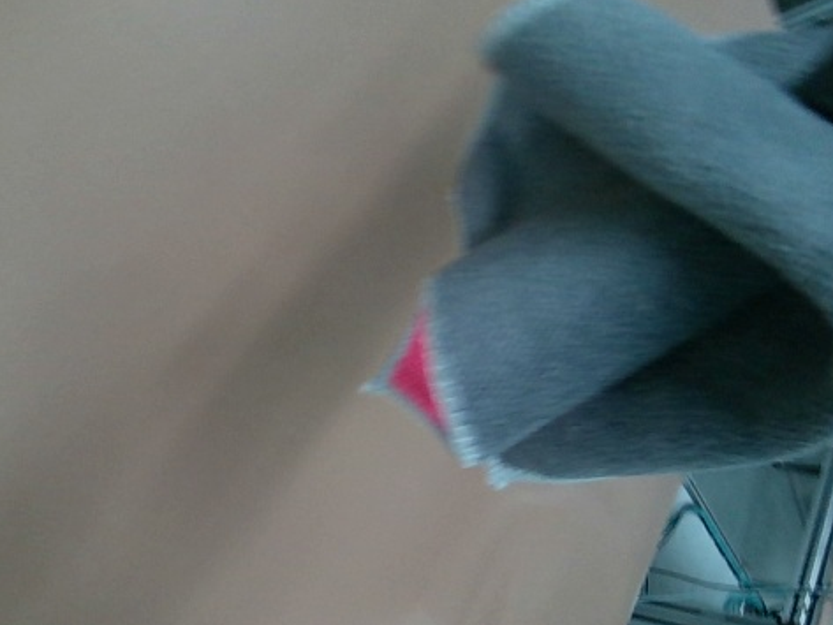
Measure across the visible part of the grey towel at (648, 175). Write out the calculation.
True span ≈ 13.0 cm
Edges: (648, 6), (648, 472)
Span in the image = 472 - 6 = 466 px
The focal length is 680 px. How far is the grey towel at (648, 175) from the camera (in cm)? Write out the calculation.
Distance = focal length × true span / span in the image = 680 × 13.0 / 466 = 19.0 cm
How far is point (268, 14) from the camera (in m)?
0.566
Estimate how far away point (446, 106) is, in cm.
69.3
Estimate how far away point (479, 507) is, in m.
0.701
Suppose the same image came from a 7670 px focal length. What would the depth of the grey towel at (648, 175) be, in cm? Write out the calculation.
Distance = focal length × true span / span in the image = 7670 × 13.0 / 466 = 214.0 cm
